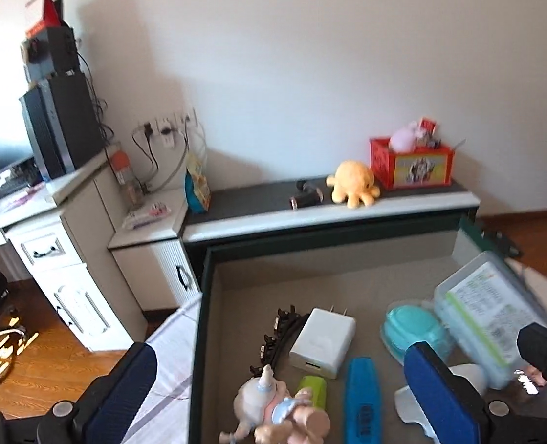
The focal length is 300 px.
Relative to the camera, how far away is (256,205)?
1149 millimetres

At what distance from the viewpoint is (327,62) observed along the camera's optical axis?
109.9cm

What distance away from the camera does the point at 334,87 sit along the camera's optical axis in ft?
3.772

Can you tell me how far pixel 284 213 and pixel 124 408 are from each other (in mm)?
1004

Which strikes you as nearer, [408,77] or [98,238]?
[98,238]

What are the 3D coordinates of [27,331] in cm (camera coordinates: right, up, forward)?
(-141.9, -56.8, 120.9)

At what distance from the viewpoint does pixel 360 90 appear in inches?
45.64

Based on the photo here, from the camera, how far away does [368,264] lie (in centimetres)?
30.7

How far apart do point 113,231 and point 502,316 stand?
1.193 meters

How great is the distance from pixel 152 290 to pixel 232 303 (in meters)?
0.959

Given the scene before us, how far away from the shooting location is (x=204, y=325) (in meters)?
0.217

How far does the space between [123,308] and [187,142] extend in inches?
28.41

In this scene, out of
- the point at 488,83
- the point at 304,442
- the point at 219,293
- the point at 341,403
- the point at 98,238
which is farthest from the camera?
the point at 488,83

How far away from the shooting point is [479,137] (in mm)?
1265

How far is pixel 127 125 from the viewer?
1.148 m

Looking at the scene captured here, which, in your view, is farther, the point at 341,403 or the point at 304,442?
the point at 341,403

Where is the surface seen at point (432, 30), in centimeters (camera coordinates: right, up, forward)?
(69.6, 89.0, 101.5)

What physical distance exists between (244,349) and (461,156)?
60.40 inches

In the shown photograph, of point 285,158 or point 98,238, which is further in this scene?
point 285,158

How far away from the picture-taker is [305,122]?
3.992 feet

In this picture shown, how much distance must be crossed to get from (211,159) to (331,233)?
1062mm

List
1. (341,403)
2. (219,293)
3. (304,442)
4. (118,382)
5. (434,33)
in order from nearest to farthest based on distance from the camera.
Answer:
(118,382), (304,442), (341,403), (219,293), (434,33)

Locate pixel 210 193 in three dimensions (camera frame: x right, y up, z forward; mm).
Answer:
(-278, 131, 1316)
